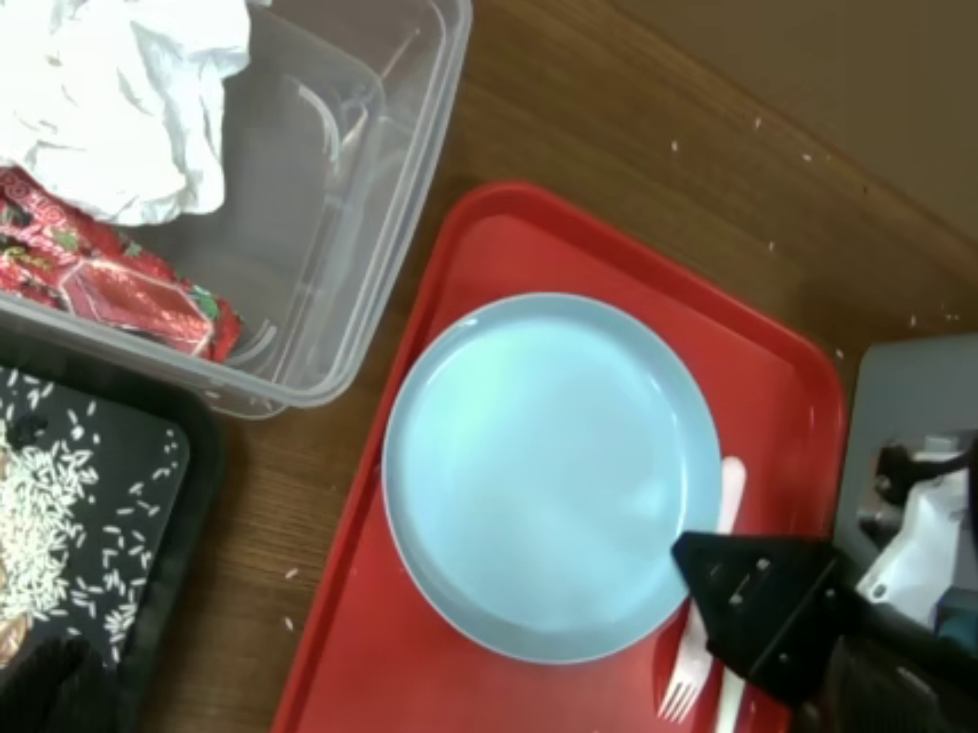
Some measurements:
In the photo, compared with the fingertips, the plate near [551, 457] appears higher.
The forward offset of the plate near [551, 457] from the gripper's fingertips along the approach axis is 10.9 in.
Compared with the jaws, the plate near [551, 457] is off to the right.
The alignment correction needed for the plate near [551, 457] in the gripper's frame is 1.7 in to the right and 4.9 in down.
